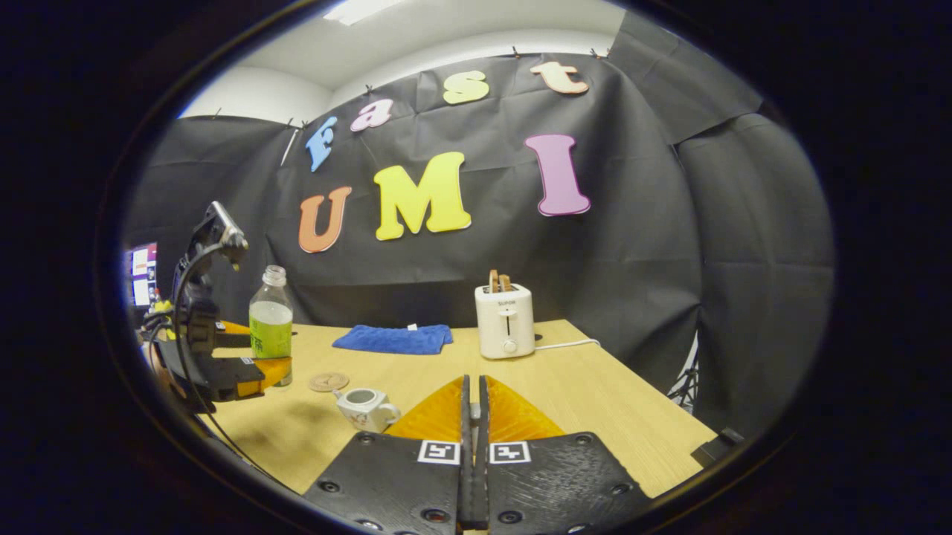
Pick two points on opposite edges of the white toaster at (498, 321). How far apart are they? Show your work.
Physical size: about 11.9 cm
Edge pixels: (477, 323), (532, 318)
Size in pixels = sqrt((532 - 477)^2 + (323 - 318)^2) = 55 px
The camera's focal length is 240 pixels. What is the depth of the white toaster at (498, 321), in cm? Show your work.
Distance = focal length * physical size / size in pixels = 240 * 11.9 / 55 = 51.9 cm
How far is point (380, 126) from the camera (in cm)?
79.7
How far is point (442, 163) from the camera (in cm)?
73.4
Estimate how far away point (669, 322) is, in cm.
51.1
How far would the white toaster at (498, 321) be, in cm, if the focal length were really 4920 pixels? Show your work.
Distance = focal length * physical size / size in pixels = 4920 * 11.9 / 55 = 1064.5 cm
